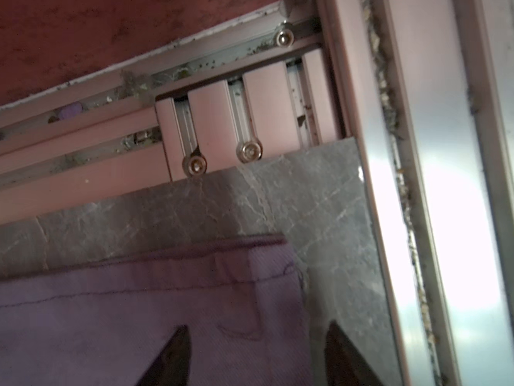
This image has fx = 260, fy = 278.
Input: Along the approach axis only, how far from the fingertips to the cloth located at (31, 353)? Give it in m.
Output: 0.024 metres
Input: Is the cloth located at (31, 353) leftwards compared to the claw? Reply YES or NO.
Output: YES
